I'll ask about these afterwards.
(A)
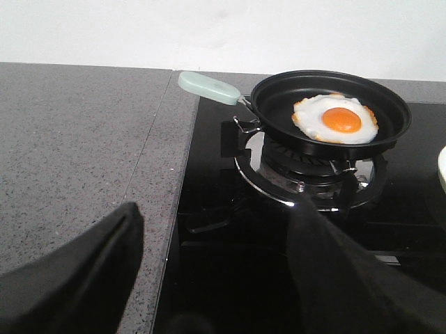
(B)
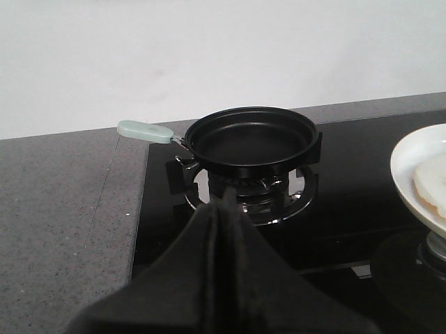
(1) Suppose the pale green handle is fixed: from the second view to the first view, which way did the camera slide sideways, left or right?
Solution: left
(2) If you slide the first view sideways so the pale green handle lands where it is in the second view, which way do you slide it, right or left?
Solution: left
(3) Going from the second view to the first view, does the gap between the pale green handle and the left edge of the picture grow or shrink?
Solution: grow
